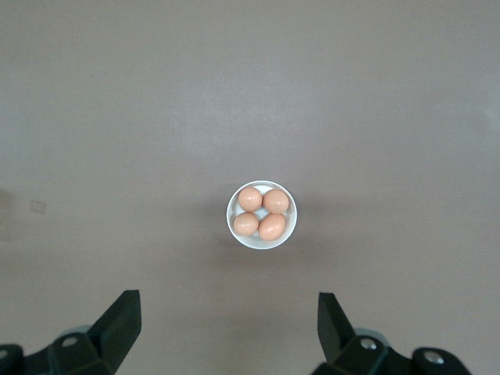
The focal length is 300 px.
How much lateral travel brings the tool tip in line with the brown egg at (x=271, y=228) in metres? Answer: 0.047 meters right
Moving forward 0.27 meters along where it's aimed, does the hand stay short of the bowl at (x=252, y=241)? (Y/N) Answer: Y
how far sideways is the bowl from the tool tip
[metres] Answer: 0.015 meters right
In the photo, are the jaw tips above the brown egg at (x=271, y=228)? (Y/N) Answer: N
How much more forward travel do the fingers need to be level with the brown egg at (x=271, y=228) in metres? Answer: About 0.346 meters
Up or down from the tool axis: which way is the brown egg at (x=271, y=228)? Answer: Down
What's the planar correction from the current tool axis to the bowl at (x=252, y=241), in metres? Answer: 0.015 meters right / 0.075 meters down
